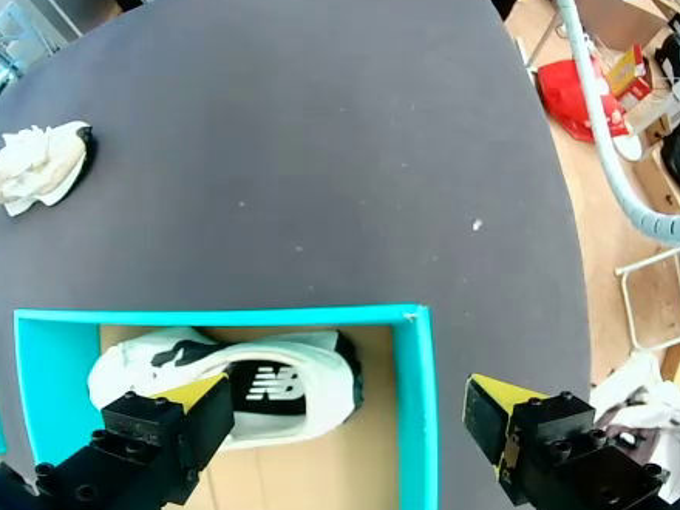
Judging from the image, how far is the spot at (306, 469) from the spot at (450, 447) (mm)? Leave out the unit.
151
Does the spot at (98, 218) lie farther from the camera than the spot at (527, 414)? (yes/no)
Yes
Please report the distance between the lens and the spot at (238, 27). Measure in mm. Leave out the unit.
406
between the spot at (506, 481) and the spot at (450, 447) which is further from camera
spot at (450, 447)
If you stretched a string from the spot at (238, 27) straight to the spot at (98, 218), how long would it be (mm)? Leave out the unit.
356
Tell me the distance from the camera to the spot at (163, 67). Measure in mm. Leave out the unit.
402
